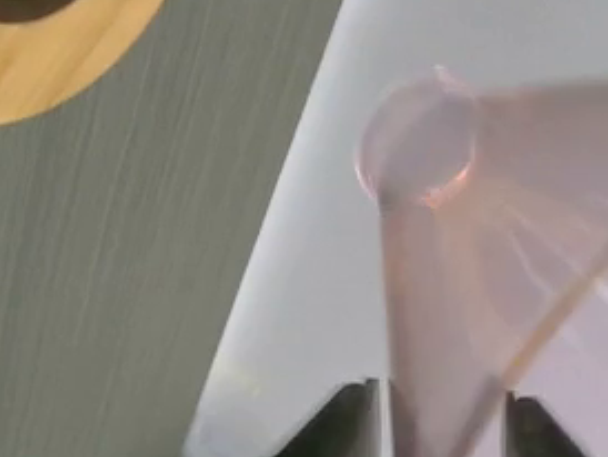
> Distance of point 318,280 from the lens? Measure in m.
Roughly 0.792 m
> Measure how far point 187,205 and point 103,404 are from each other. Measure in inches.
Roughly 7.1 in
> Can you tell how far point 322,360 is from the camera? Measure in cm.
Roughly 81.2 cm
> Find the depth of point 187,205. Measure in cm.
Roughly 65.3 cm
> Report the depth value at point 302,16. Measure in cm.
Roughly 64.5 cm
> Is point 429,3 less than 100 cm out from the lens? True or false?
True
